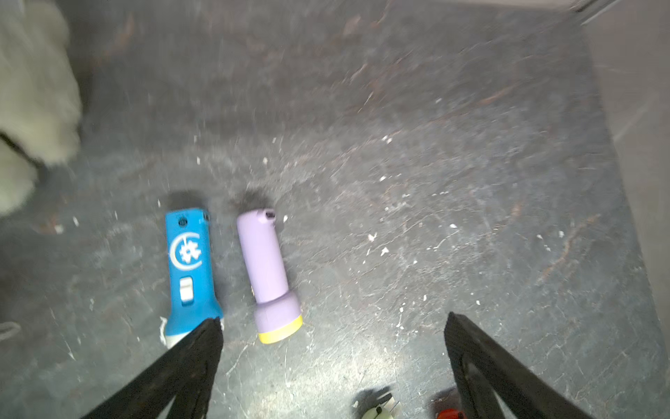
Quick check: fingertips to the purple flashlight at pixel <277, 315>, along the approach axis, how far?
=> 9 centimetres or so.
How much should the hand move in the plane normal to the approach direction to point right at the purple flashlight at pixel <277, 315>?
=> Move 6 centimetres to the left and 11 centimetres down.
